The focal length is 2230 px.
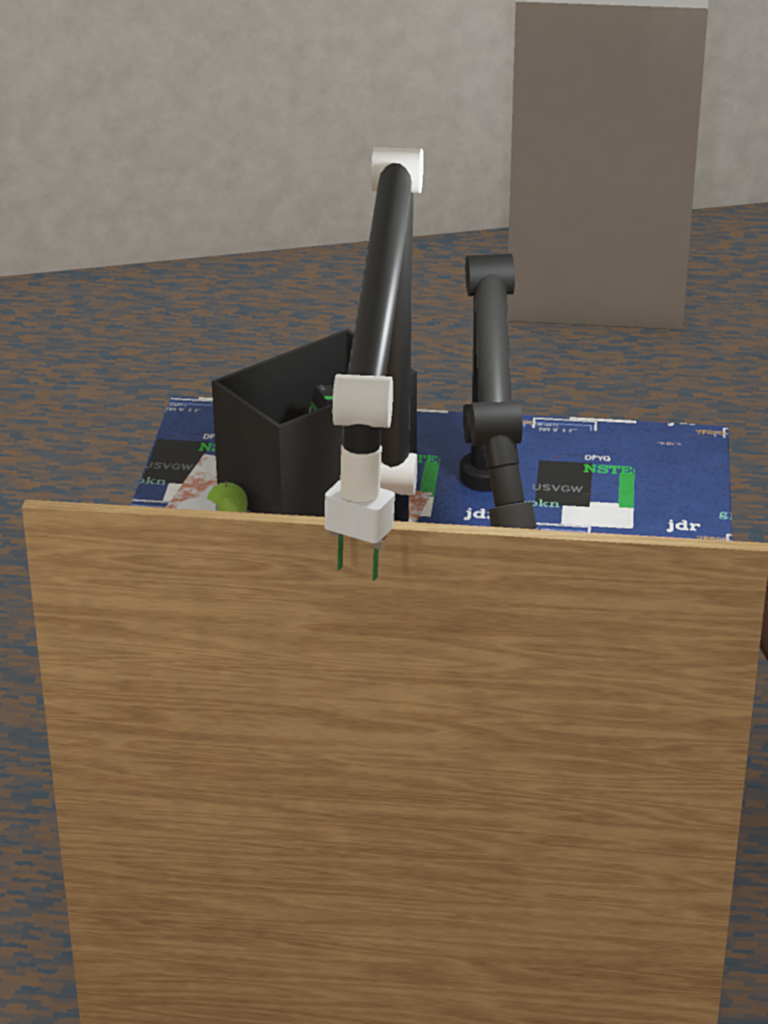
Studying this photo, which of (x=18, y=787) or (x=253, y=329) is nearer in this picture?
(x=18, y=787)

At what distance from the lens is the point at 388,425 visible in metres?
3.06

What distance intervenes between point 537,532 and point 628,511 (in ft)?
2.54

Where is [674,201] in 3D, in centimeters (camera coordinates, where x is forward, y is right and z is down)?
(600.5, 78.4, -83.8)

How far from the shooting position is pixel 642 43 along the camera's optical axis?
576.9cm

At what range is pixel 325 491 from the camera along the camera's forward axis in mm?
3895

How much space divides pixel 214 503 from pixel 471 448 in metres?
0.50

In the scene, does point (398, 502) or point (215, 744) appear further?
point (398, 502)

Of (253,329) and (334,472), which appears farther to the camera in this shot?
(253,329)

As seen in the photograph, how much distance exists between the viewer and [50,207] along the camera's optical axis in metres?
6.42

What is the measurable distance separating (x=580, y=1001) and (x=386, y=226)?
1321 millimetres

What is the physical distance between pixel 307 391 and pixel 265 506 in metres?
0.26

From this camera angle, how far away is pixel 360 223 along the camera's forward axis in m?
6.65

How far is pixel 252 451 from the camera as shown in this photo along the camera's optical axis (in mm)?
3856

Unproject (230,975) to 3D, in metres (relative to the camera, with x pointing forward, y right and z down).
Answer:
(3.740, -0.258, 0.779)

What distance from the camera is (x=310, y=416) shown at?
3789mm

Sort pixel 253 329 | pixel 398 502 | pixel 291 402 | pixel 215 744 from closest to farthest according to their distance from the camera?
pixel 215 744
pixel 398 502
pixel 291 402
pixel 253 329

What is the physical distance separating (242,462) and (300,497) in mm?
126

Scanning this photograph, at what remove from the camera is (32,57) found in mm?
6164

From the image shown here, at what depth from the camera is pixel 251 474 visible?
3888 mm

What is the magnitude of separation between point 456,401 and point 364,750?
2566 mm

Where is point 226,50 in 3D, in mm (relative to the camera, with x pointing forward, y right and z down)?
(6268, -443, -1299)

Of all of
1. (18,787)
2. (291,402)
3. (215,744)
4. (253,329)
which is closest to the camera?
(215,744)
